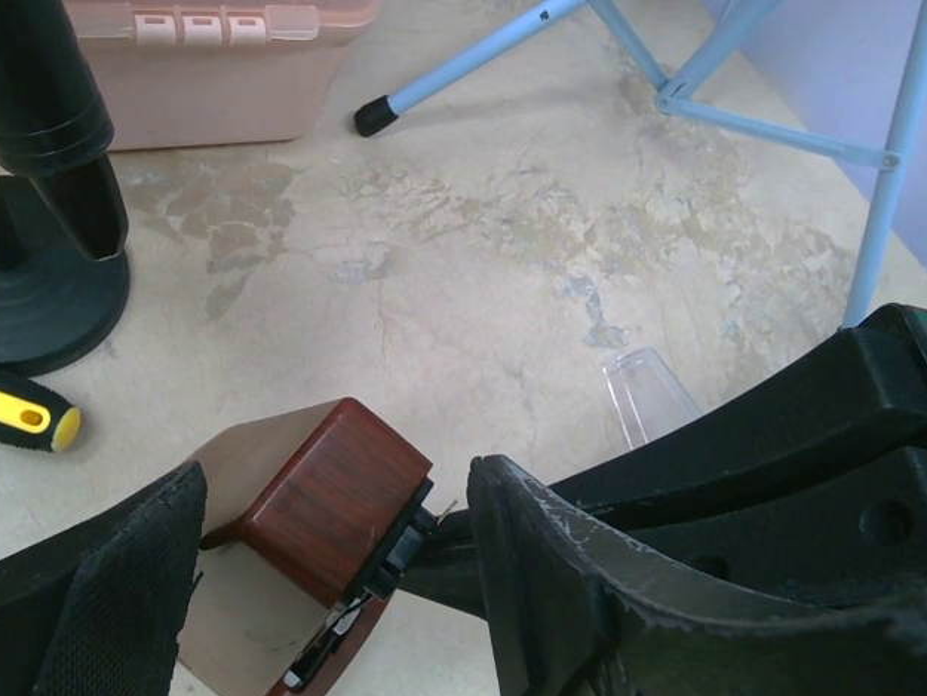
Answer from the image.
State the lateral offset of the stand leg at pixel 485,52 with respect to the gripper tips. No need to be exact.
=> Right: 70 millimetres
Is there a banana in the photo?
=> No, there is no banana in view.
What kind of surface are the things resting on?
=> They are on a worn, light beige floor with patches of damage.
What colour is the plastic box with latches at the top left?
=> Pale pink
